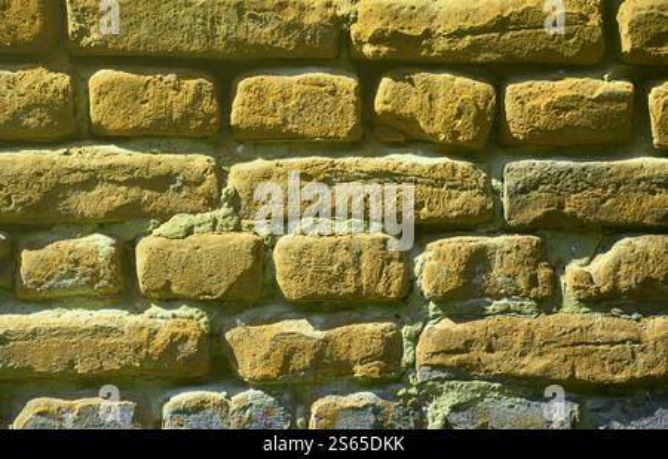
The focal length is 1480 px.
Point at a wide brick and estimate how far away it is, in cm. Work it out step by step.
Pixel: (428, 178)
Opposite edges: (232, 173), (490, 193)
Span in pixels = sqrt((490 - 232)^2 + (193 - 173)^2) = 259 px
Actual span ≈ 24.5 cm
Distance = focal length * actual span / span in pixels = 1480 * 24.5 / 259 = 140.0 cm
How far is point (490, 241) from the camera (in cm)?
140.1
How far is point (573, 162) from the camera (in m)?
1.404
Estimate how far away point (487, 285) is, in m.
1.400
